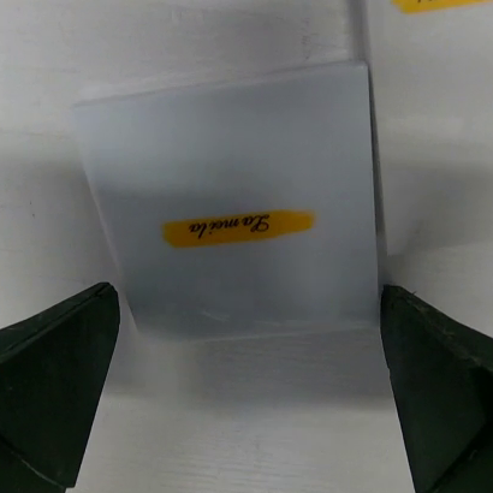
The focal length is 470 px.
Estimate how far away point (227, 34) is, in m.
0.118
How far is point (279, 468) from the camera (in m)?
0.192
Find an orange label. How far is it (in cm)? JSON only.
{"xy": [266, 225], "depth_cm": 13.6}
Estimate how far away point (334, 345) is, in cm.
16.1
